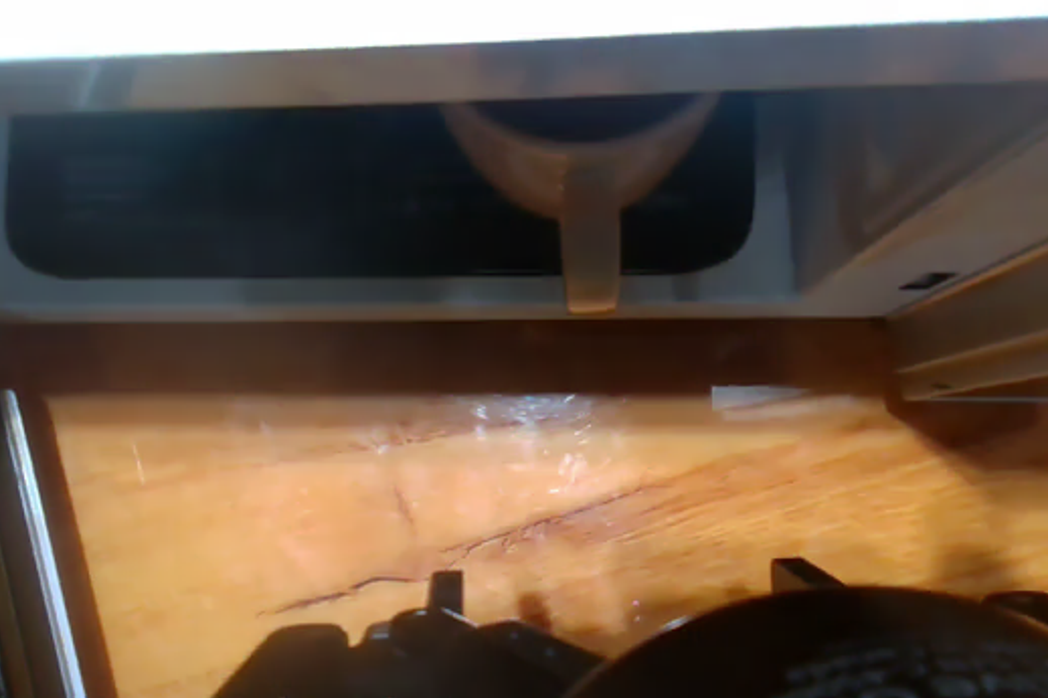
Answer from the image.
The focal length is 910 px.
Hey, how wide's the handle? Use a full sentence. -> The real-world width of the handle is close to 1.5 centimetres.
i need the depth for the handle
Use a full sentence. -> The distance between the camera and the handle comes out to 23.6 centimetres.
